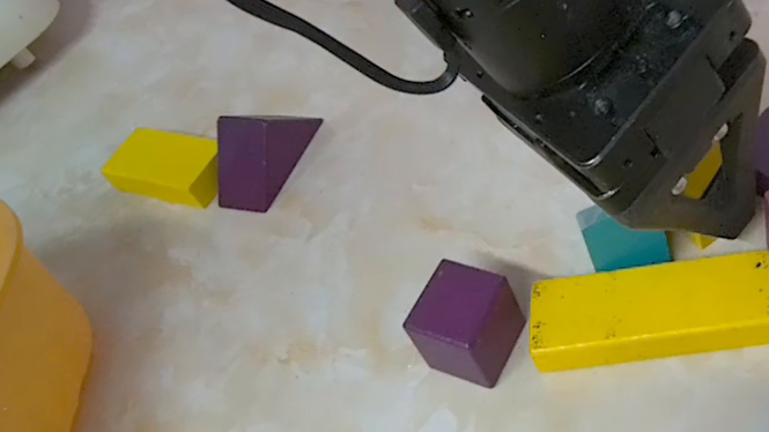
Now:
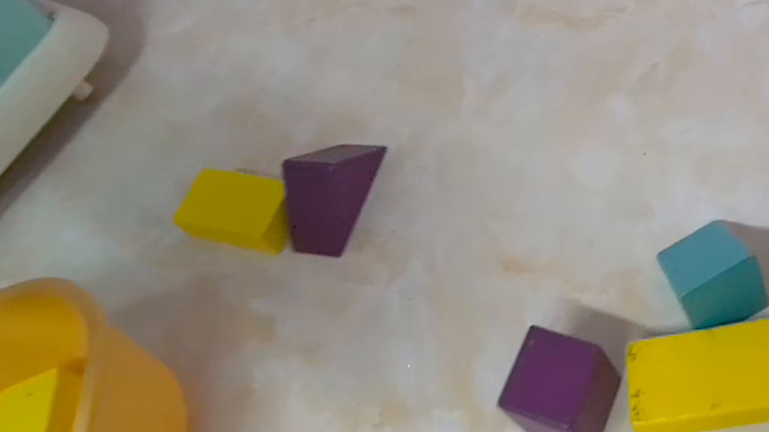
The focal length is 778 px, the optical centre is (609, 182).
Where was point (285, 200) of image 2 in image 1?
[216, 156]
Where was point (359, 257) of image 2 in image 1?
[283, 213]
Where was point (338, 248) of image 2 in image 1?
[264, 205]
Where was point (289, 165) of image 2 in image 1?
[224, 122]
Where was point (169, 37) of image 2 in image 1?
[119, 18]
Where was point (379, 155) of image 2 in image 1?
[315, 125]
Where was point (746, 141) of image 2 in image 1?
hidden
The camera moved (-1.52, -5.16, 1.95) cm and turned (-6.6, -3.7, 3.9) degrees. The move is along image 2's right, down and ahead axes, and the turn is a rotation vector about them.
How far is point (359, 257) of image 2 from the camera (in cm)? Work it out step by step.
Same point in image 1: (283, 213)
Lens distortion: small
Without the rotation = (283, 213) rotated by (6.6, 3.7, -3.9) degrees = (340, 144)
Disparity in y = 144 − 257 = -113 px
Pixels from centre = 144 − 182 = -38 px
Depth = (focal length × move down − pixels from centre × move ahead) / disparity = (778 × (-5.16) − (-38) × 1.95) / (-113) = (-4014.48 − (-74.1)) / (-113) = -3940.38 / (-113) = 34.9 cm
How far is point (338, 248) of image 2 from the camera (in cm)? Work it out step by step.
Same point in image 1: (264, 205)
Lens distortion: small
Without the rotation = (264, 205) rotated by (6.6, 3.7, -3.9) degrees = (321, 137)
Disparity in y = 137 − 248 = -111 px
Pixels from centre = 137 − 182 = -45 px
Depth = (focal length × move down − pixels from centre × move ahead) / disparity = (778 × (-5.16) − (-45) × 1.95) / (-111) = (-4014.48 − (-87.75)) / (-111) = -3926.73 / (-111) = 35.4 cm
